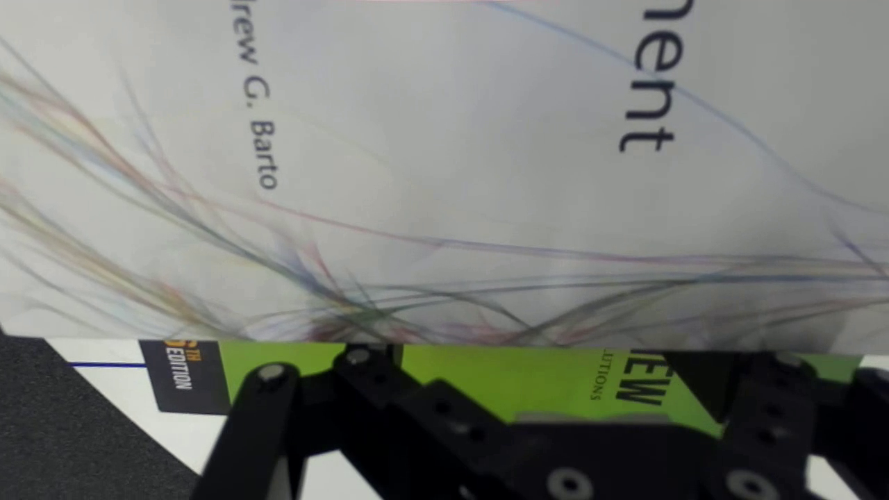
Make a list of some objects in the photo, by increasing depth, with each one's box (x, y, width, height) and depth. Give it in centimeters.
white paper sheet: [0, 0, 889, 353]; 9.8 cm
green book: [219, 342, 642, 92]; 17.7 cm

